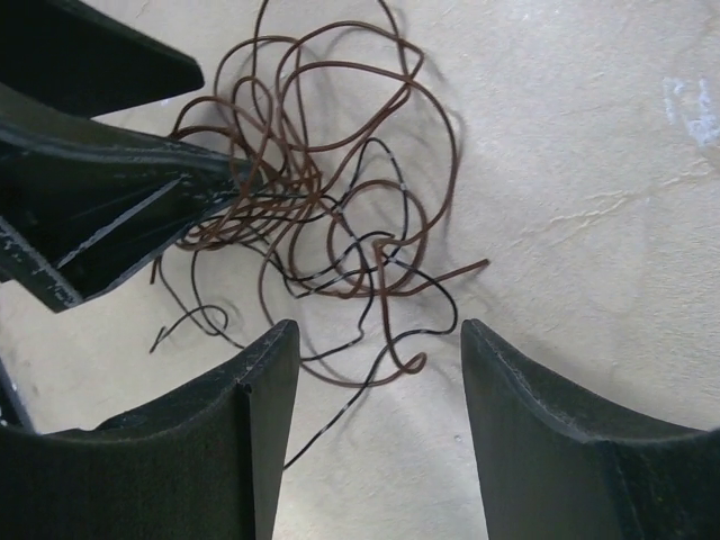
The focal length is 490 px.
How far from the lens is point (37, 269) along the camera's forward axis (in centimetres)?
15.2

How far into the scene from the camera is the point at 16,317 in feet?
1.106

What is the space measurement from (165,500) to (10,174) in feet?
0.385

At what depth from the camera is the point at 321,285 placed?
0.209 m

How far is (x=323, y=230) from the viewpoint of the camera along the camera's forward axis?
0.687 ft

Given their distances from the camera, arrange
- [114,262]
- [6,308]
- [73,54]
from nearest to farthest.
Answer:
1. [114,262]
2. [73,54]
3. [6,308]

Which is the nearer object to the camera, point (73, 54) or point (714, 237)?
point (714, 237)

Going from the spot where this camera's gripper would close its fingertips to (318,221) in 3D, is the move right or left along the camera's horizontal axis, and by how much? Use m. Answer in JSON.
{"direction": "left", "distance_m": 0.023}

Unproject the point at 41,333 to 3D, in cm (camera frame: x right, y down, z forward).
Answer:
(-20.5, 4.1, 32.1)

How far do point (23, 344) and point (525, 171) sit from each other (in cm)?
33.6

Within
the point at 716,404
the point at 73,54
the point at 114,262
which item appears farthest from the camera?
the point at 73,54

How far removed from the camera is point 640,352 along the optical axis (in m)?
0.146

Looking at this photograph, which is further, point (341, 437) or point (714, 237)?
point (341, 437)

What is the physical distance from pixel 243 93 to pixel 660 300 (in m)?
0.197

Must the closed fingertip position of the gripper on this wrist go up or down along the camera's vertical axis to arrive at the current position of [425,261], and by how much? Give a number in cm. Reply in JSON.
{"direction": "up", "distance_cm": 2.1}

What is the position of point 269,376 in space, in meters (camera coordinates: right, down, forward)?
(-0.020, 0.023, 0.108)

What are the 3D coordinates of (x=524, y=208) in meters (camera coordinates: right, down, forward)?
(0.057, -0.021, 0.166)

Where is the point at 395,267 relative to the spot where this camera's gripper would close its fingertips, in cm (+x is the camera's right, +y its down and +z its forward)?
(0.8, -1.9, 4.2)

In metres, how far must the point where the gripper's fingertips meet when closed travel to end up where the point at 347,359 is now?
0.056

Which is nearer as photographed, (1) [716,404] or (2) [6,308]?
(1) [716,404]

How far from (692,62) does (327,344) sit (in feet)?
0.528

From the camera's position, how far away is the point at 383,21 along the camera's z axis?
198 mm

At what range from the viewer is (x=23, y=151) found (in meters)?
0.131

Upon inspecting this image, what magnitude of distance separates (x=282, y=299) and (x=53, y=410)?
0.197 meters

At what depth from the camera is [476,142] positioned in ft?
0.578

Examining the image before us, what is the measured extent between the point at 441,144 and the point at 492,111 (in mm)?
21

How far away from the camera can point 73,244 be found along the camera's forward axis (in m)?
0.158
